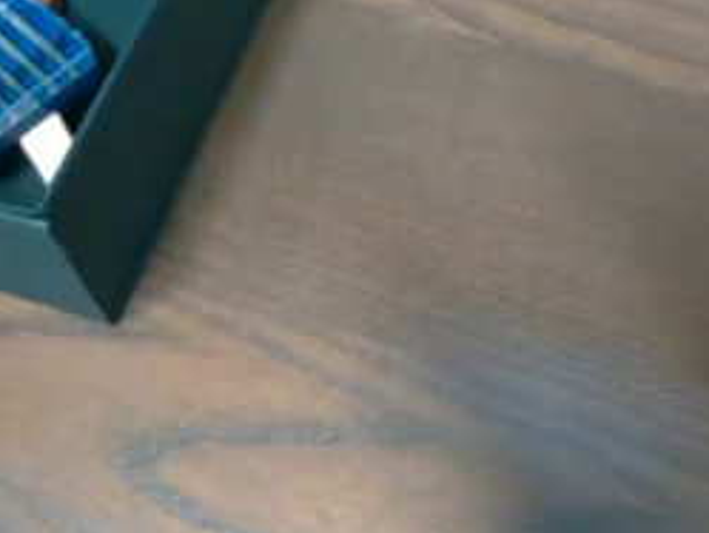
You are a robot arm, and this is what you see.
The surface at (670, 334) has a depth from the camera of 35 cm.
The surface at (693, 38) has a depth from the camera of 41 cm.
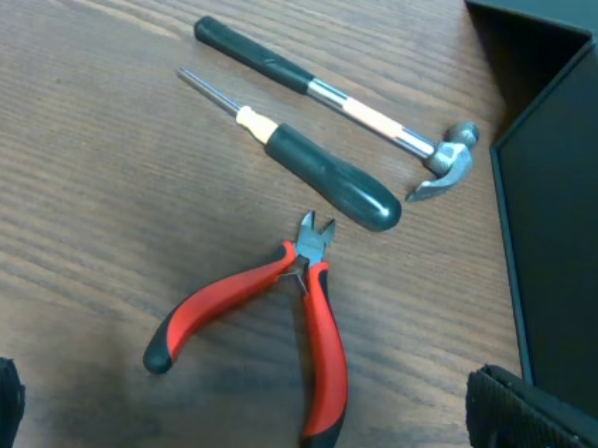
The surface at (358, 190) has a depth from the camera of 23 cm.
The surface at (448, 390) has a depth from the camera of 20 cm.
